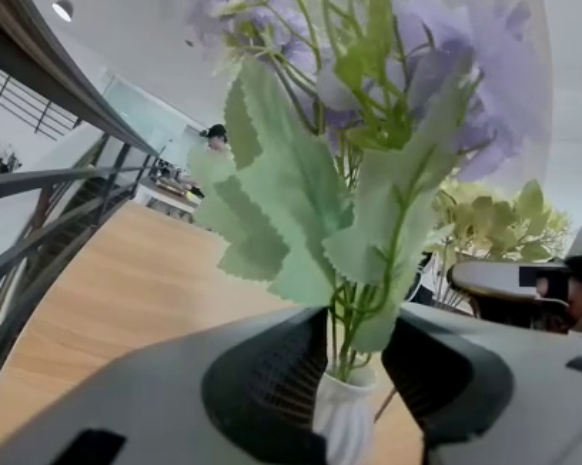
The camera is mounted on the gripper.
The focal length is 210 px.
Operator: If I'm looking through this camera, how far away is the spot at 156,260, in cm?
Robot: 44.5 centimeters.
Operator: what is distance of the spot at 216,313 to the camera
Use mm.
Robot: 360 millimeters.
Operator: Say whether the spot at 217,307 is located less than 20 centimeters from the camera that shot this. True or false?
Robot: False.
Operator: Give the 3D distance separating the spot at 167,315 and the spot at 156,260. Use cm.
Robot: 19.5 centimeters.
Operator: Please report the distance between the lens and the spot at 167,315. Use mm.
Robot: 293 millimeters.
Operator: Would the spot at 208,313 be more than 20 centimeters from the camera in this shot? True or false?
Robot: True.
